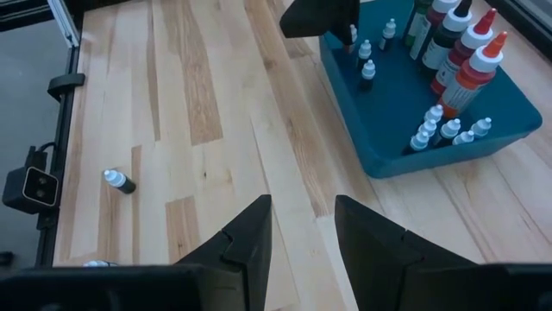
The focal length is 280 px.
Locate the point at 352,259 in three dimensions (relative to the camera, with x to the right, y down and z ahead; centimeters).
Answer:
(2.4, 3.2, 8.7)

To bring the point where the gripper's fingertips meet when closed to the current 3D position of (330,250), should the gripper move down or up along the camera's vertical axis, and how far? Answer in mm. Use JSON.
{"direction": "down", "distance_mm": 85}

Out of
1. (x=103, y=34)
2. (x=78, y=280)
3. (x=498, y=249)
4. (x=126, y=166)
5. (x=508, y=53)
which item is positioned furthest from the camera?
(x=103, y=34)

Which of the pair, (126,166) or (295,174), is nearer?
(295,174)

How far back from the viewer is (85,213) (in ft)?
1.19

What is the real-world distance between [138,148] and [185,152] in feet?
0.24

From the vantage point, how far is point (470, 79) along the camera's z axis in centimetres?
31.5

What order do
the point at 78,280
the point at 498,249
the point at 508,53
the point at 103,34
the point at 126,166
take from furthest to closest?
1. the point at 103,34
2. the point at 508,53
3. the point at 126,166
4. the point at 498,249
5. the point at 78,280

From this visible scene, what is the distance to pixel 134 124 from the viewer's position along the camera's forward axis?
1.396 ft

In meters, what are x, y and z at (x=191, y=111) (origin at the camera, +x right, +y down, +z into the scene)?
(-0.131, -0.071, 0.427)

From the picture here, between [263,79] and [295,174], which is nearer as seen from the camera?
[295,174]

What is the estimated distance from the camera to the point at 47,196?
0.35 meters

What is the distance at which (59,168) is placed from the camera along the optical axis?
0.40 m

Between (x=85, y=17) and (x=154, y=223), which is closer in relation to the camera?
(x=154, y=223)

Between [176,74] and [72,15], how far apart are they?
1.029ft

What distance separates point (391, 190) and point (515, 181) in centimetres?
14.6

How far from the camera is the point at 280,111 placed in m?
0.41

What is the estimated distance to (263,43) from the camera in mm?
483

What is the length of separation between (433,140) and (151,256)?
1.218 ft

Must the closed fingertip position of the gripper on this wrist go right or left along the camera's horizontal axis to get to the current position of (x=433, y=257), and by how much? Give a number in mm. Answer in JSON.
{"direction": "right", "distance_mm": 23}

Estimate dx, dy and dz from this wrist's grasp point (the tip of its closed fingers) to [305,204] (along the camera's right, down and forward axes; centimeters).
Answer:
(2.5, 3.8, 23.2)

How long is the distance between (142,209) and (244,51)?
0.983 feet

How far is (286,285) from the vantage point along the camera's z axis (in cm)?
30.0

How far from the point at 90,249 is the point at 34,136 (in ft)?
0.93

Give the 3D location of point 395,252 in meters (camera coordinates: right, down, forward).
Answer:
(0.027, 0.022, 0.063)

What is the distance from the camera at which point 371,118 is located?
0.39 metres

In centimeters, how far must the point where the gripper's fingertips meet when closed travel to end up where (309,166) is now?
25.8
